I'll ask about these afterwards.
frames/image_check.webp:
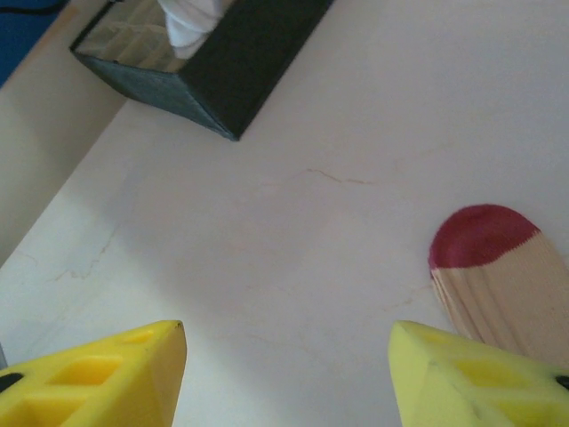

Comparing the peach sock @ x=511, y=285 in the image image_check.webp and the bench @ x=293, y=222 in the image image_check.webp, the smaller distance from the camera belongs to the peach sock.
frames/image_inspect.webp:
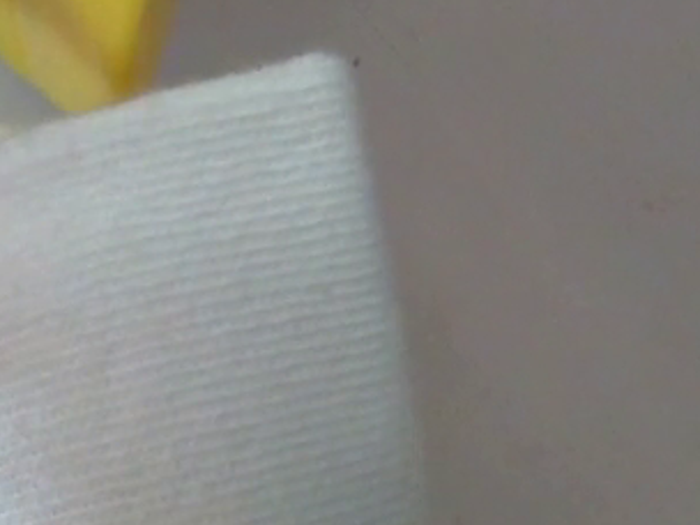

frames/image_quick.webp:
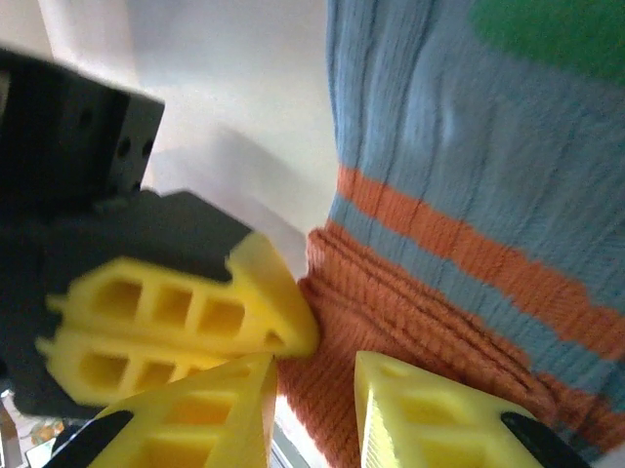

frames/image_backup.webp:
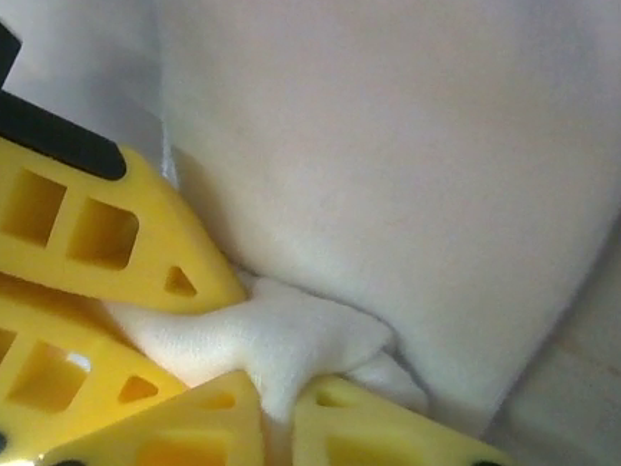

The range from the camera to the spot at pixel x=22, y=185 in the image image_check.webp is 58.2cm.
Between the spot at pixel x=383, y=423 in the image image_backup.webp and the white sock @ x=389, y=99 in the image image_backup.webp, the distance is 4.8cm.
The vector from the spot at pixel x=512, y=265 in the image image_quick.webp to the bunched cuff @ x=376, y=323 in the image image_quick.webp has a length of 3.7cm.
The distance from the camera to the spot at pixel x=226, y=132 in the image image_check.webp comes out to 40.8cm.
